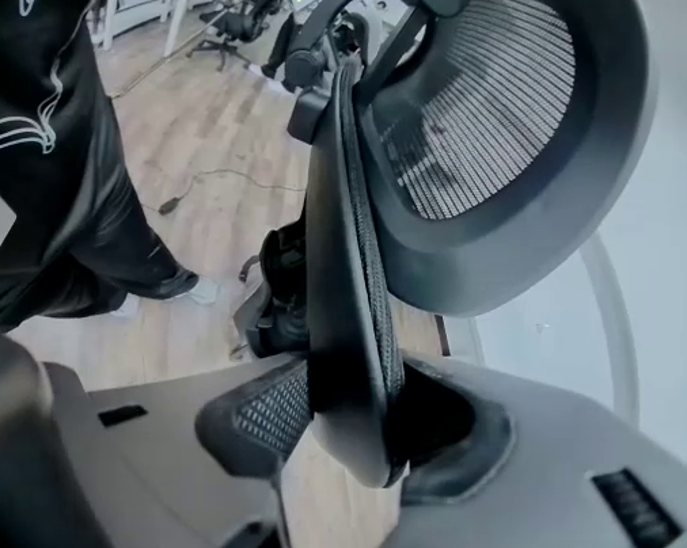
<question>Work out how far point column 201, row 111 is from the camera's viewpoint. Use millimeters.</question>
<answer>1029 mm</answer>
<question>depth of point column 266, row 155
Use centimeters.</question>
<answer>125.1 cm</answer>
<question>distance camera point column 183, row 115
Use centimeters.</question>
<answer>95.0 cm</answer>
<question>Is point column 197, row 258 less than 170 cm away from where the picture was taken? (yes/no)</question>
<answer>yes</answer>
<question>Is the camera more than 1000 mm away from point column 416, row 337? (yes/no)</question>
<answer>yes</answer>
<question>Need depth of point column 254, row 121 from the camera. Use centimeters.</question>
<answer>126.8 cm</answer>
